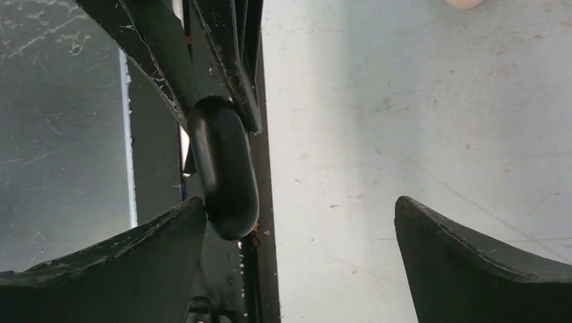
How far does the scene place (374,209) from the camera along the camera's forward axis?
0.28 m

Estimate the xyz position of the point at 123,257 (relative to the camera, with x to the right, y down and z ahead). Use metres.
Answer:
(-0.041, 0.024, 0.086)

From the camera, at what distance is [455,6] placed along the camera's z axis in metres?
0.25

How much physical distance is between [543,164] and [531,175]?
1.1 cm

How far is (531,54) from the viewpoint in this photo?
242 mm

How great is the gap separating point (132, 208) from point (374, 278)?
25.5 cm

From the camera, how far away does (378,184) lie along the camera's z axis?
281 mm

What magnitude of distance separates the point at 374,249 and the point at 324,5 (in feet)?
0.71

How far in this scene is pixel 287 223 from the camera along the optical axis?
0.31 metres

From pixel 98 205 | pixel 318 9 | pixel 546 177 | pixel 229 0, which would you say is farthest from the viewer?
pixel 98 205

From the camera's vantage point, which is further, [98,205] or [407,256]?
[98,205]

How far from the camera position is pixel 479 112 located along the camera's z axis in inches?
10.00

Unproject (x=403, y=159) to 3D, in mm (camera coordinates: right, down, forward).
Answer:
(96, -1, 274)

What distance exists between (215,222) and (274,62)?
199 mm

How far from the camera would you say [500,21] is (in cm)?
24.8

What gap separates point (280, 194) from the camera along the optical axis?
311 mm

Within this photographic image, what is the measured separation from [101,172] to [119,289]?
337 millimetres

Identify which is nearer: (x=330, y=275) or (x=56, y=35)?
(x=330, y=275)

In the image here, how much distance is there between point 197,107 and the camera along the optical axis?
0.15 m

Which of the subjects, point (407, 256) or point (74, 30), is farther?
point (74, 30)

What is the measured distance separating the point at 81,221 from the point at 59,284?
377 mm

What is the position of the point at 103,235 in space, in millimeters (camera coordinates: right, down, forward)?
(-201, 82, 377)

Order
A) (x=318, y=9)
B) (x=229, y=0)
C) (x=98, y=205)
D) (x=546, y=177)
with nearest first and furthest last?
(x=229, y=0) < (x=546, y=177) < (x=318, y=9) < (x=98, y=205)
